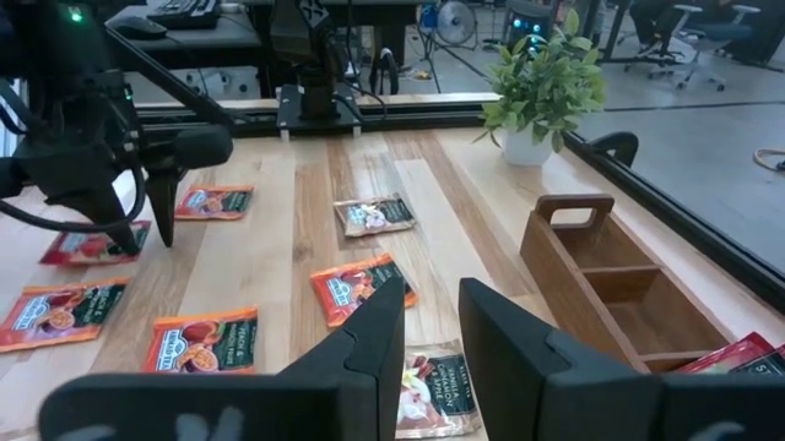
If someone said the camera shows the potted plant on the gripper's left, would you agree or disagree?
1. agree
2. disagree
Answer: 2.
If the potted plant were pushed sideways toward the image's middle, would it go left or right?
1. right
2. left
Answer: 2.
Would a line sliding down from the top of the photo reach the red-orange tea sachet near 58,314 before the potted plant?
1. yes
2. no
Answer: 2.
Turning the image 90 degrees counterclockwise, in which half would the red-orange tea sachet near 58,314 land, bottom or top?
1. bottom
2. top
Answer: 1.
